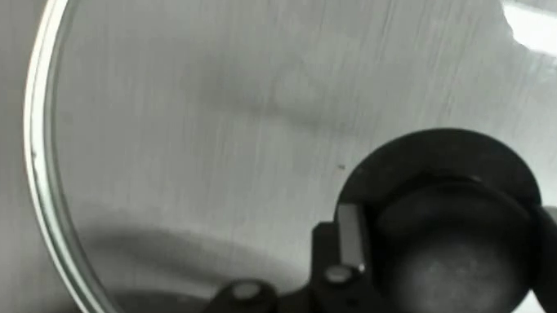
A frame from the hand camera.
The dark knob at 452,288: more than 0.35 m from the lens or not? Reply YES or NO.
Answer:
NO
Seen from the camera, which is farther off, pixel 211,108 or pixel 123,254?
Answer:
pixel 123,254
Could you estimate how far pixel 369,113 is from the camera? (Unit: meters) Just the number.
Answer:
0.331
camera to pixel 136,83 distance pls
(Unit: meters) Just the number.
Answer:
0.355
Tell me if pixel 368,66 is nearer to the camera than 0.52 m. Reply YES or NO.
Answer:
YES
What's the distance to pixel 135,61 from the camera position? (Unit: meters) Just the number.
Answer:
0.350
